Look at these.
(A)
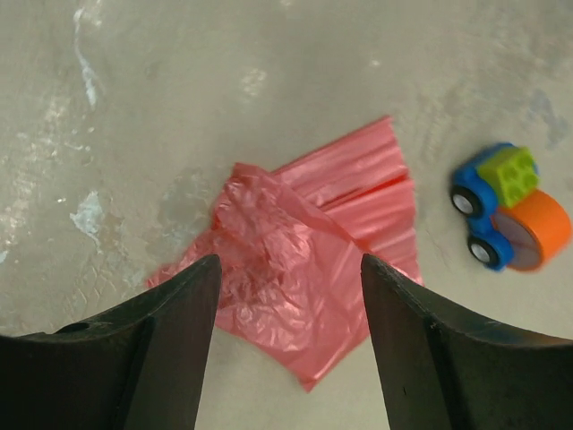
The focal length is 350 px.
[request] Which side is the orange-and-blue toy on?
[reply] Right.
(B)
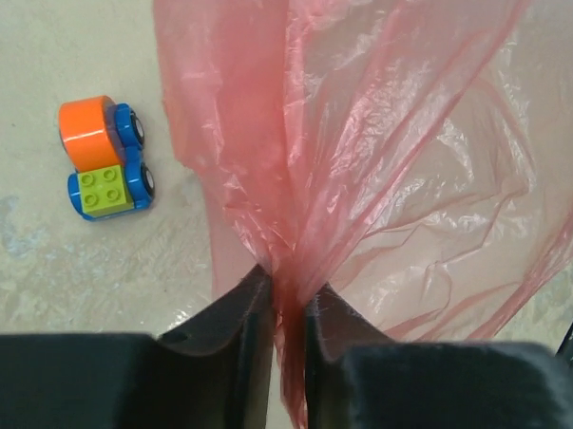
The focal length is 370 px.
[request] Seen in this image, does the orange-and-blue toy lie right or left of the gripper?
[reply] Left.
